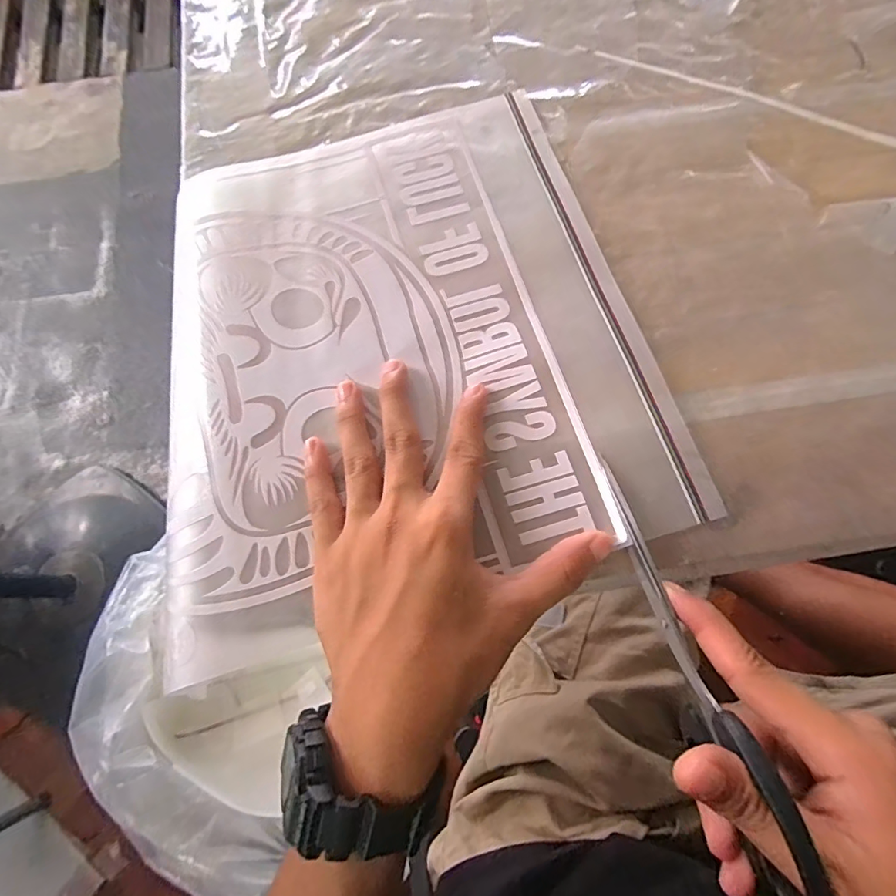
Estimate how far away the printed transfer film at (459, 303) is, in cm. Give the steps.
Opposite edges: (166, 690), (722, 499)
Physical size ≈ 34.1 cm
Apparent size = √((722 - 166)² + (690 - 499)²) = 588 px
Focal length ≈ 480 px
Distance from the camera = focal length × physical size / apparent size = 480 × 34.1 / 588 = 27.8 cm
